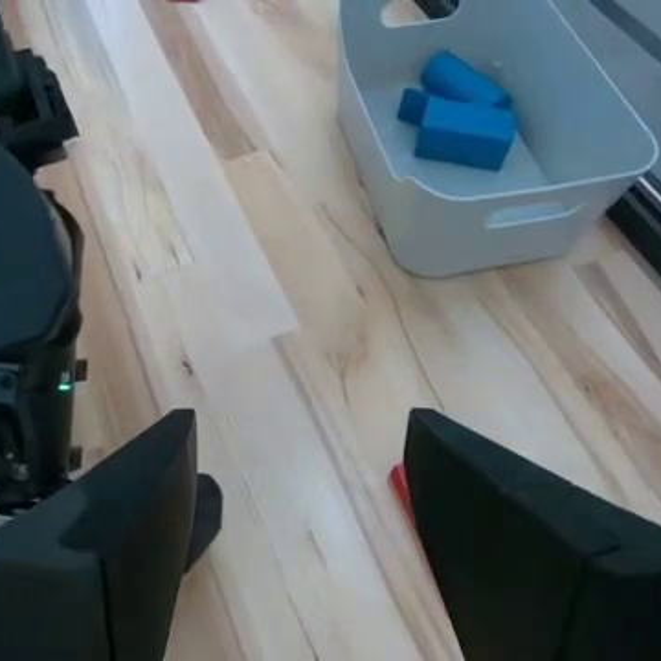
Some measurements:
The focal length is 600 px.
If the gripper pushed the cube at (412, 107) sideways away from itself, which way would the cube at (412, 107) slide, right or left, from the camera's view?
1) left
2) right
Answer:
2
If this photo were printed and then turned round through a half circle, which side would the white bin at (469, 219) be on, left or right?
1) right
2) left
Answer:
2
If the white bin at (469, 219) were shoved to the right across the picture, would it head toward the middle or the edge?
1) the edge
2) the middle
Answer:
1
